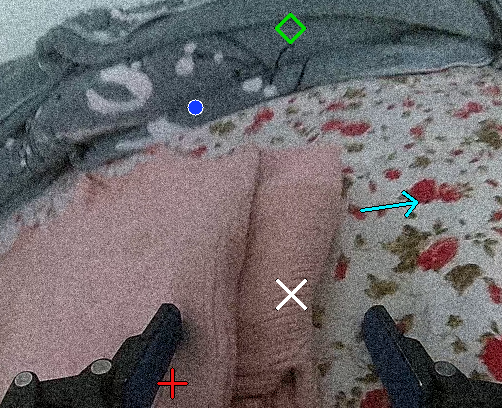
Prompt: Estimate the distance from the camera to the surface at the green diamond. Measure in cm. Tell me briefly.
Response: It's 26.2 cm away.

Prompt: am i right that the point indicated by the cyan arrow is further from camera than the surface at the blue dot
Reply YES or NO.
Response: NO

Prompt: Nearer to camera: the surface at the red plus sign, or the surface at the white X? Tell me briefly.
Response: The surface at the red plus sign, I think.

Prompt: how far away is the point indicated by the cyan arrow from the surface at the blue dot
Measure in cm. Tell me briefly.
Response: It comes to 25.9 cm.

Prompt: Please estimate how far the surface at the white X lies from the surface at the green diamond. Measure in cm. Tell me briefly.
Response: They're about 26.4 cm apart.

